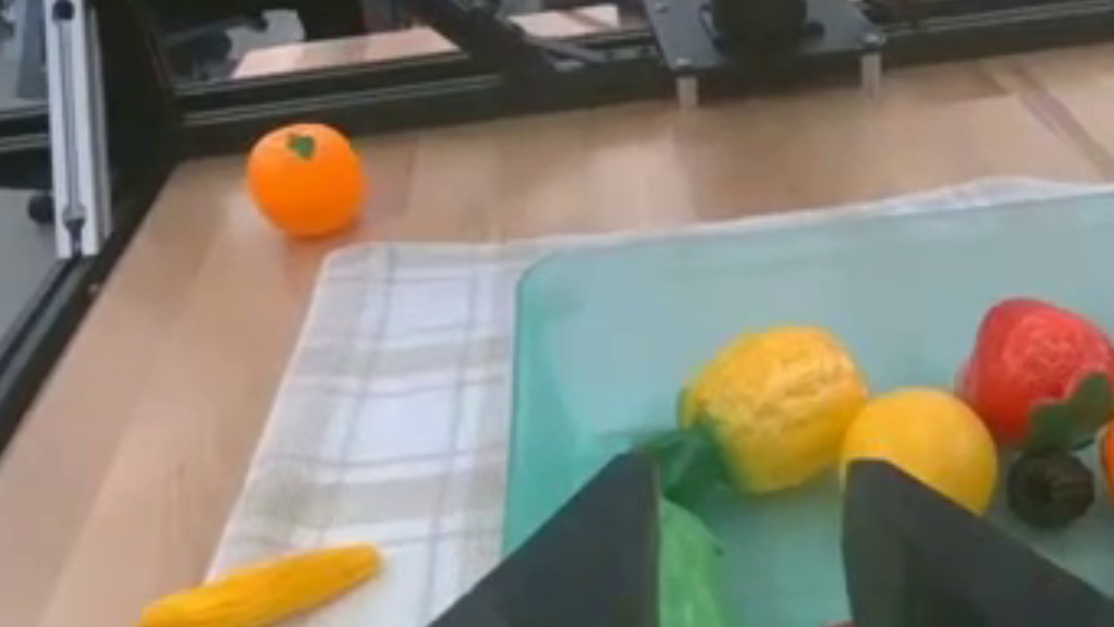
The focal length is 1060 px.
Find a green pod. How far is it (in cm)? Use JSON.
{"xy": [694, 622], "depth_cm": 25.6}
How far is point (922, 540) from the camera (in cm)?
8.5
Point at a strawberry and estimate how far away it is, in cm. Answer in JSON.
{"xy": [1040, 364], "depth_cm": 29.9}
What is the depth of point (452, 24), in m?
0.582
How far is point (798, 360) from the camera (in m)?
0.315
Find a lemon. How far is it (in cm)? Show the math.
Position in the image: (769, 400)
Opposite edges: (732, 340), (782, 489)
Size in pixels = sqrt((782 - 732)**2 + (489 - 340)**2) = 157 px
True size ~ 4.8 cm
Depth = focal length * true size / size in pixels = 1060 * 4.8 / 157 = 32.4 cm
